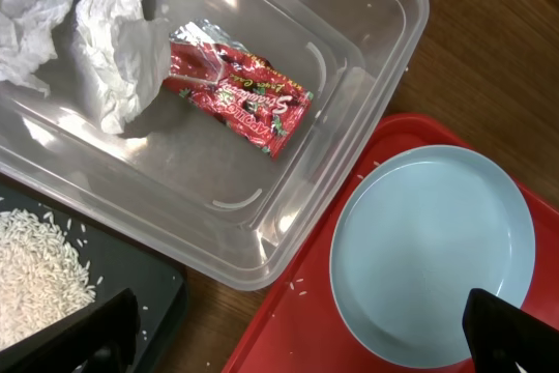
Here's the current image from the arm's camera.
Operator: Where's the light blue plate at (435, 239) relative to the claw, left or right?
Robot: It's right for the light blue plate at (435, 239).
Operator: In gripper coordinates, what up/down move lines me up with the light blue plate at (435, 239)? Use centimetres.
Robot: Shift 9.9 centimetres down.
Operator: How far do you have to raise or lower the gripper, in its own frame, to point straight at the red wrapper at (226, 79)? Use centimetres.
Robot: Go 3.7 centimetres up.
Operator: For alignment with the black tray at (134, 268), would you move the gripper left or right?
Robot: Left, that's it.
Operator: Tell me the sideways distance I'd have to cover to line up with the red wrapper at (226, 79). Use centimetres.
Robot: About 5.4 centimetres to the left, I think.
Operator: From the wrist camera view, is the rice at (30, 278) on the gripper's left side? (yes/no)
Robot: yes
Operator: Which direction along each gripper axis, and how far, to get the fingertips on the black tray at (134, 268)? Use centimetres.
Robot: Move 12.8 centimetres to the left, 9.4 centimetres down and 12.8 centimetres forward.
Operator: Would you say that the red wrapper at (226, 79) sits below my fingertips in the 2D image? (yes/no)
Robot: No.
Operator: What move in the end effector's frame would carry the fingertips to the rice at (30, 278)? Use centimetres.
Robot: The TCP reaches the rice at (30, 278) after a tool-frame translation of 19.6 centimetres to the left, 9.1 centimetres down and 11.4 centimetres forward.
